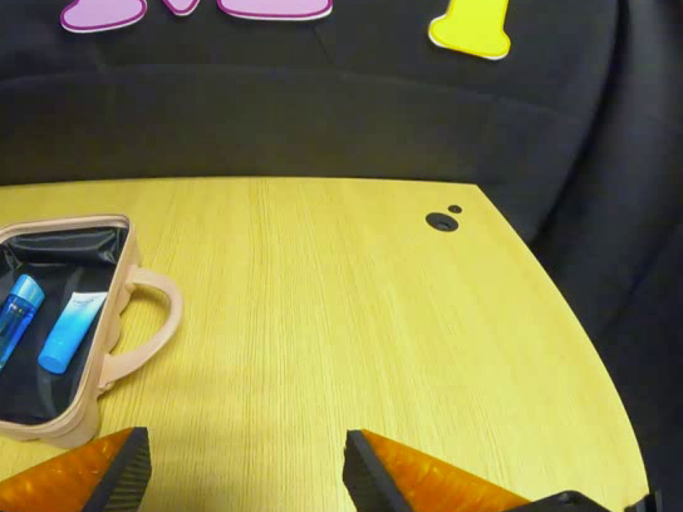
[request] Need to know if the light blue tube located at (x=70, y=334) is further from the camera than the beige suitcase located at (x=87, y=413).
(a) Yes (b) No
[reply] a
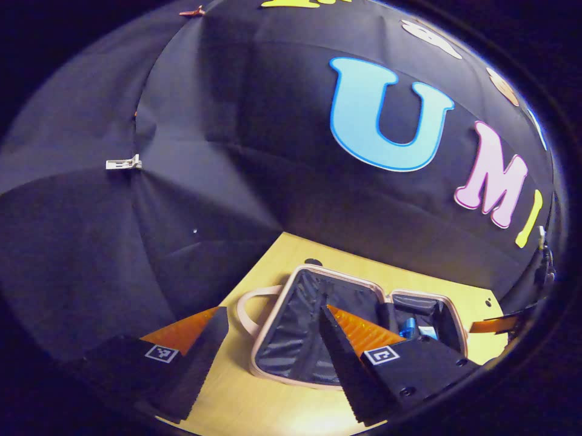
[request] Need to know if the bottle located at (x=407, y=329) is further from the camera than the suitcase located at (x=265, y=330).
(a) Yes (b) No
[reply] a
